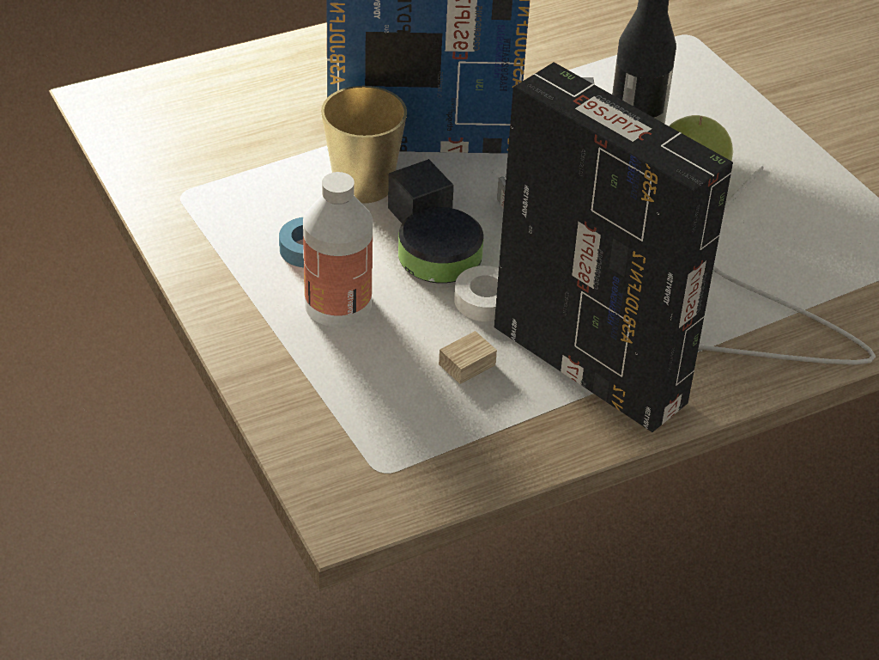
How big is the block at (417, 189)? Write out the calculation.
Physical span: about 6.8 cm
Edge pixels: (388, 199), (449, 180)
Apparent span = sqrt((449 - 388)^2 + (199 - 180)^2) = 64 px
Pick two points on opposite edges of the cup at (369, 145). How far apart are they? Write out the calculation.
Physical span: about 7.6 cm
Edge pixels: (325, 136), (398, 151)
Apparent span = sqrt((398 - 325)^2 + (151 - 136)^2) = 75 px
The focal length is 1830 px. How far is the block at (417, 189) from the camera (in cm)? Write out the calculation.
Distance = focal length * physical span / apparent span = 1830 * 6.8 / 64 = 194.4 cm
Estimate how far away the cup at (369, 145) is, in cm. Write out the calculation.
Distance = focal length * physical span / apparent span = 1830 * 7.6 / 75 = 185.4 cm
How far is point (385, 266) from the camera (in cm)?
184.0
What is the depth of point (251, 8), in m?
3.276
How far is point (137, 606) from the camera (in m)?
2.301
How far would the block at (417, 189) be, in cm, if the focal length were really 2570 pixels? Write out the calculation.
Distance = focal length * physical span / apparent span = 2570 * 6.8 / 64 = 273.1 cm
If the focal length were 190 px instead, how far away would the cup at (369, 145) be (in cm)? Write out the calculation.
Distance = focal length * physical span / apparent span = 190 * 7.6 / 75 = 19.3 cm
